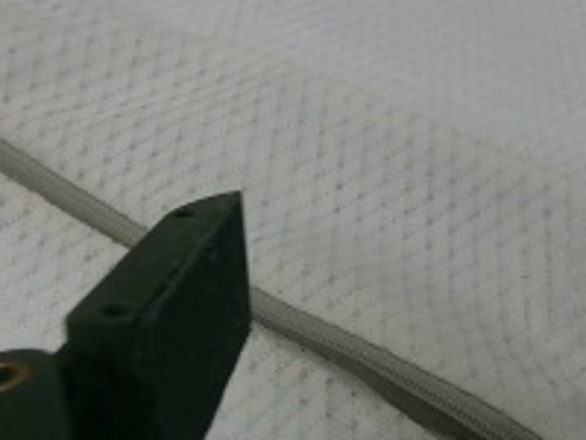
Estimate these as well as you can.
I'd like the distance from the camera to the spot at (203, 303). 3.3 inches
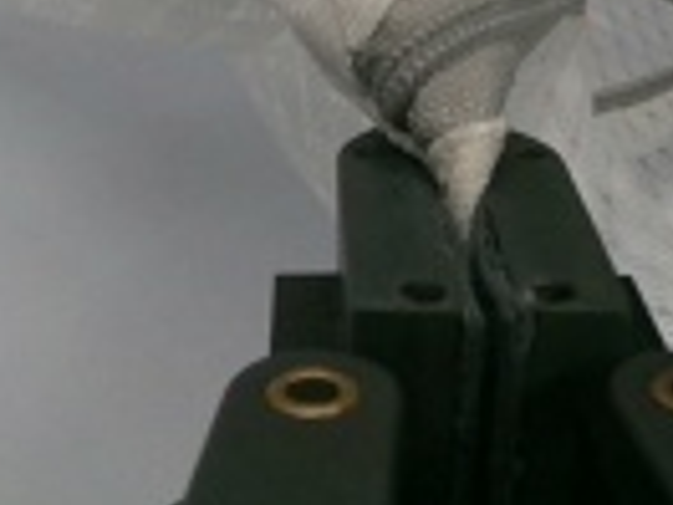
I'd like the distance from the camera to the spot at (395, 89). 4.0 inches
